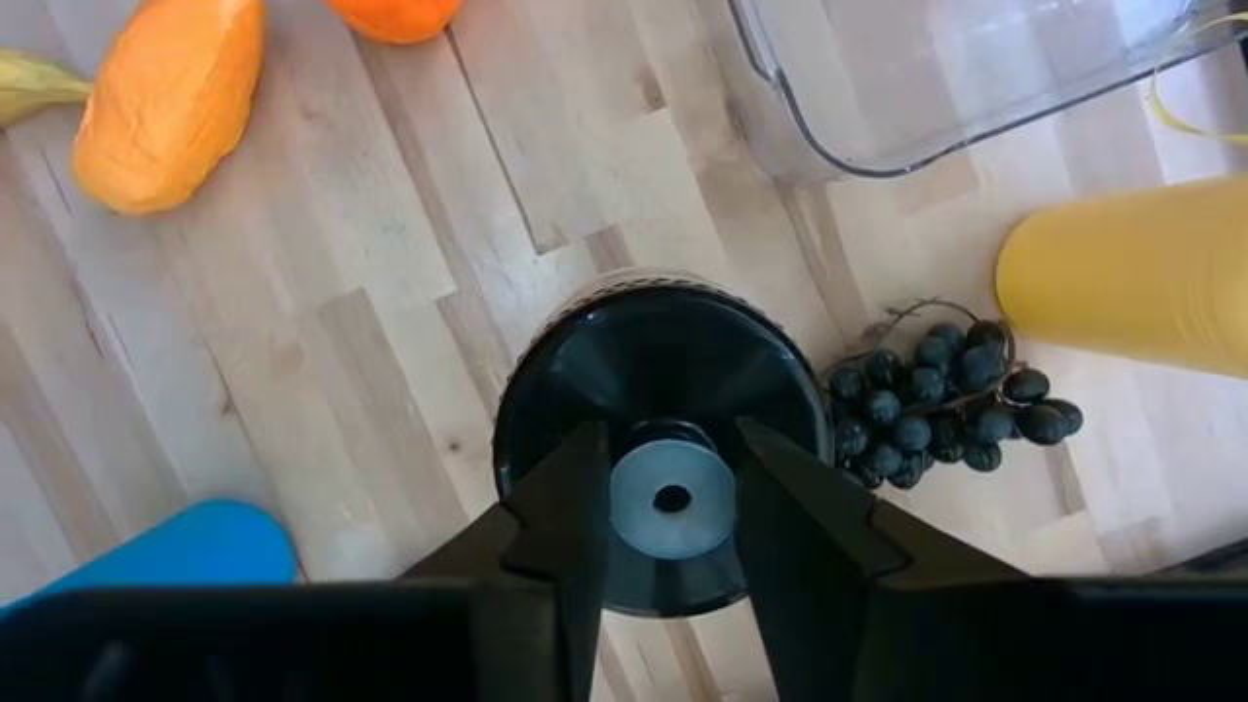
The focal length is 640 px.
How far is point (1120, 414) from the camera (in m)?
0.329
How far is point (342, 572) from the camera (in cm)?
33.8
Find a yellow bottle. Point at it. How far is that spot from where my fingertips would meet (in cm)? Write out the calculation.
Where the fingertips would meet: pixel (680, 454), depth: about 10.9 cm
Yellow bottle: pixel (1120, 264), depth: about 24.0 cm
Ahead = object depth - fingertip depth = 24.0 - 10.9 = 13.1 cm
Right of the fingertips: about 18.1 cm
Down from the fingertips: about -5.0 cm
Straight-line distance = sqrt(ahead^2 + right^2 + down^2) = sqrt(13.1^2 + 18.1^2 + (-5.0)^2) = 22.9 cm
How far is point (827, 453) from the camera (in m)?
0.122
